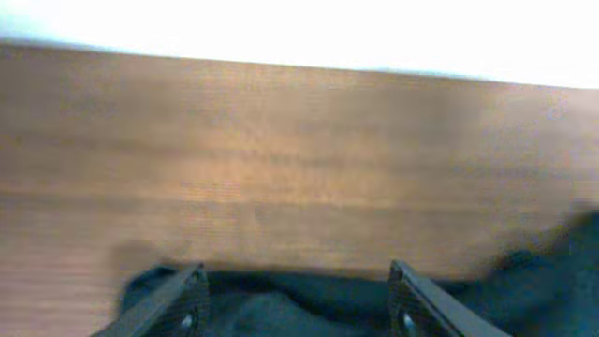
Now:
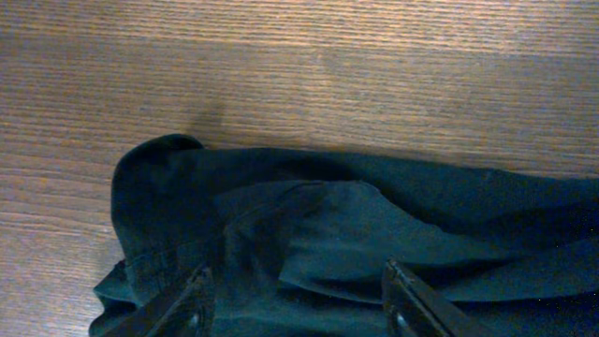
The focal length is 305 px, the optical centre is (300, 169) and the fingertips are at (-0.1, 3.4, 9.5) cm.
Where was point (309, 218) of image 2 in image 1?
[245, 320]
